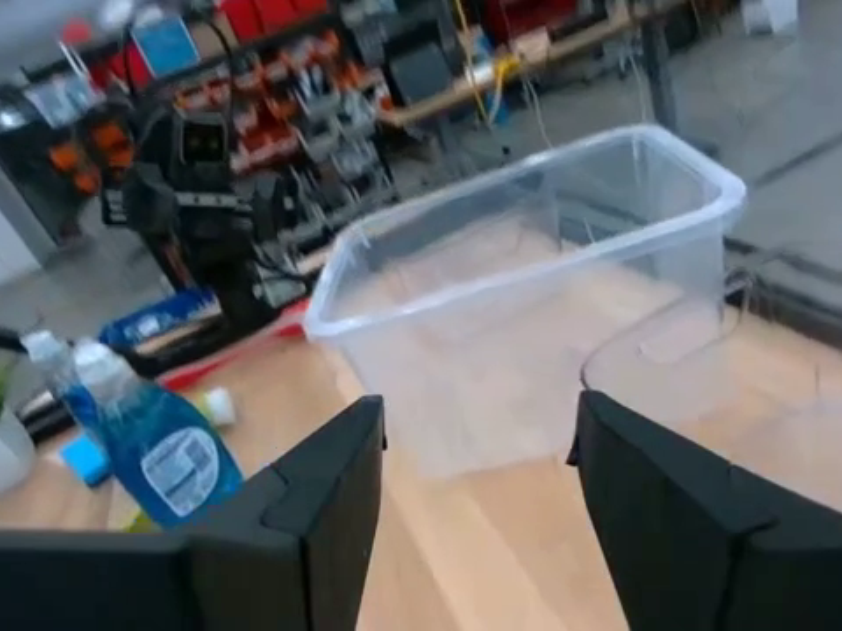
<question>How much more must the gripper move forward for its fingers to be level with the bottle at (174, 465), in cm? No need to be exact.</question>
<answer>Looks like 26cm.</answer>
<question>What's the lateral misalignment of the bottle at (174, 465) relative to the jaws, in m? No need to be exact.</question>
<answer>Probably 0.19m left.</answer>
